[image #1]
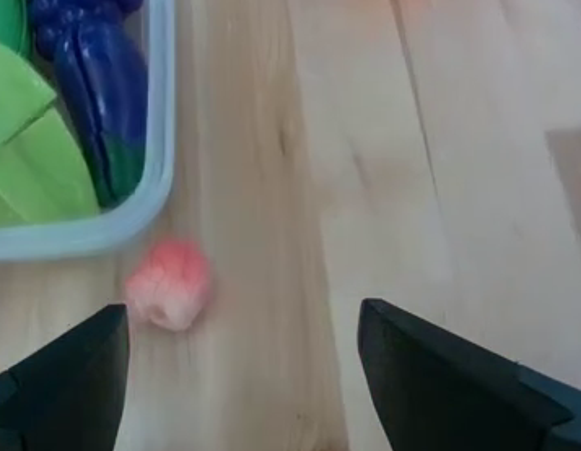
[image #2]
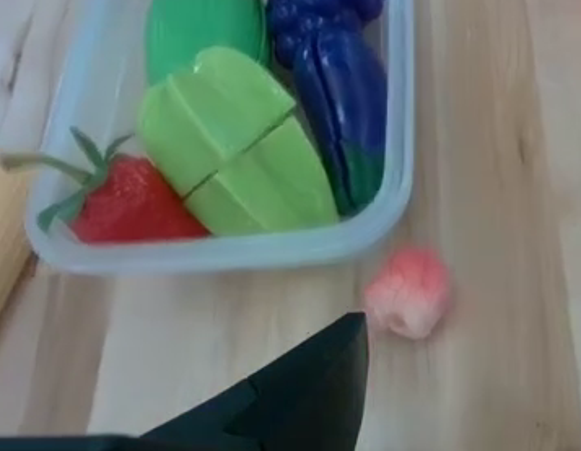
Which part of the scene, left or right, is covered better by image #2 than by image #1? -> Left
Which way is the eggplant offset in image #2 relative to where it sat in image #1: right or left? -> Right
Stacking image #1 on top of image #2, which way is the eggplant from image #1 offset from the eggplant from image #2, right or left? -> Left
